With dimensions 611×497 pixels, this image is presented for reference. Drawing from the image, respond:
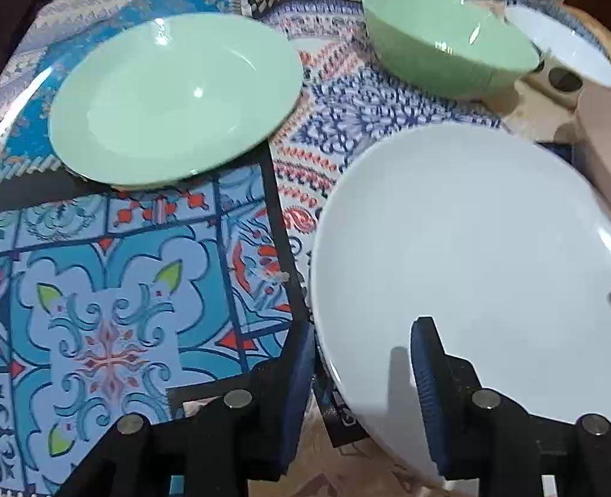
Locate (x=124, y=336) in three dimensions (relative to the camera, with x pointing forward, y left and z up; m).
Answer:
(0.156, 0.087, -0.041)

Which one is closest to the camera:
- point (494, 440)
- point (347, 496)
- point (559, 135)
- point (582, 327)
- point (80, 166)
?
point (494, 440)

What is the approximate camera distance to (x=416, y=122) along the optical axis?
0.205m

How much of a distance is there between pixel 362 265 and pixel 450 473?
97 millimetres

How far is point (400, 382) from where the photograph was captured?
0.128m

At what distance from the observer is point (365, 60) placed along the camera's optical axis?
236 millimetres

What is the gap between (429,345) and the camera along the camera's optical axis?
3.90 inches

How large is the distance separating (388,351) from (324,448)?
0.048 meters

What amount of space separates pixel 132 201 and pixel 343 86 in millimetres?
146

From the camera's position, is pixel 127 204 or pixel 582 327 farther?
pixel 127 204

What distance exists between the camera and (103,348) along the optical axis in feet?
0.499

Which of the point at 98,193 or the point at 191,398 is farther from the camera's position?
the point at 98,193

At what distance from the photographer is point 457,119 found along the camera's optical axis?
209mm

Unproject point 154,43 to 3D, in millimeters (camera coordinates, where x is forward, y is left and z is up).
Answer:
(248, 130, 162)

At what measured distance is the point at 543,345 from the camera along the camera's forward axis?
143mm

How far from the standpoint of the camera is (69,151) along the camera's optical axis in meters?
0.186

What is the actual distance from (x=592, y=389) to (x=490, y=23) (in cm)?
29.0

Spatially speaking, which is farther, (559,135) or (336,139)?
(559,135)

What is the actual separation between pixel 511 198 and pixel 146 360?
20.1 cm

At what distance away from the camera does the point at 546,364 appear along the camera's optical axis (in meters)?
0.137

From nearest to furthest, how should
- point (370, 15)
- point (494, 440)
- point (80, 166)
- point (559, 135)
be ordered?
point (494, 440) < point (80, 166) < point (370, 15) < point (559, 135)

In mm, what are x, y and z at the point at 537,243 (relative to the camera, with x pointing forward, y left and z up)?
(166, -121, 2)

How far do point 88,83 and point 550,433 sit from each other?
12.49 inches
